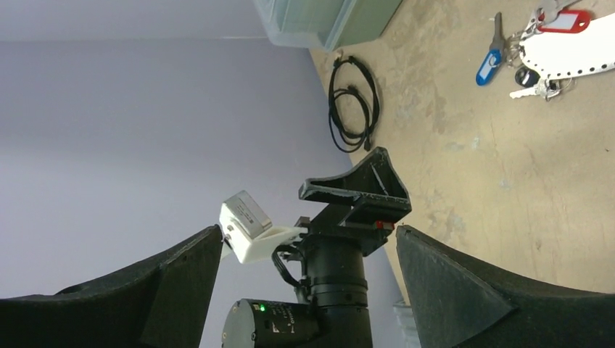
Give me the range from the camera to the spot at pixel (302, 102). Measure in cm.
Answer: 80.0 cm.
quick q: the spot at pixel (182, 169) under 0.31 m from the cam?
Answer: No.
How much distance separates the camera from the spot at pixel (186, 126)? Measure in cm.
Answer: 68.8 cm.
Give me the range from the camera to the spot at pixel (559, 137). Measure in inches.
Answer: 14.0 in.
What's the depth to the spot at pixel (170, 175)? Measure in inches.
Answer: 25.4 in.
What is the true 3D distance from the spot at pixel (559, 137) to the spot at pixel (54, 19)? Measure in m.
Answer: 0.866 m.
